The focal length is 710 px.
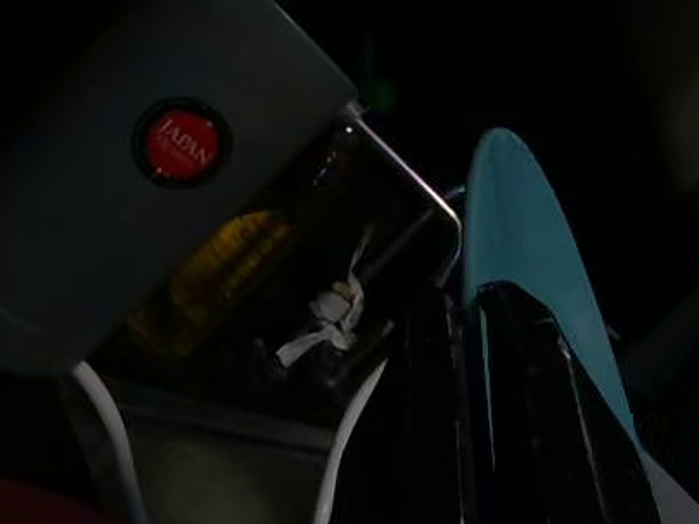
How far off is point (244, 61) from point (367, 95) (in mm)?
179

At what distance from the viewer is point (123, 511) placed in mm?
476

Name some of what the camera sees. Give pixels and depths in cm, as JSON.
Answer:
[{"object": "red badge", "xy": [182, 142], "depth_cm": 33.9}, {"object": "plate", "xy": [542, 272], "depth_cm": 22.2}]

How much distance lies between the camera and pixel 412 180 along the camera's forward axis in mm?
394

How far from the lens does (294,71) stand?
0.335 m

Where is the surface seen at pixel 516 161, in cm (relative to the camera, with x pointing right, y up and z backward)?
(5.1, 3.1, -21.1)

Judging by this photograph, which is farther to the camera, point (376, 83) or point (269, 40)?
point (376, 83)

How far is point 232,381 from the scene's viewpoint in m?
0.605

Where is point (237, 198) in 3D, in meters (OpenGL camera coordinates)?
(-0.058, 0.034, -0.376)

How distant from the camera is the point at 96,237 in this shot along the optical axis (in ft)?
1.160

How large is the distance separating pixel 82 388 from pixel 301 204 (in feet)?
0.594

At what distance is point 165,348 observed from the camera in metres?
0.534

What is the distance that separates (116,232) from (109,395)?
0.145 metres

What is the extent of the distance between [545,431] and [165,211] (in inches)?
12.16

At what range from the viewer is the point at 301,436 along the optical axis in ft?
2.175

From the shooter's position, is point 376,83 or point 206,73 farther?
point 376,83

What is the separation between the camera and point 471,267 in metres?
0.114
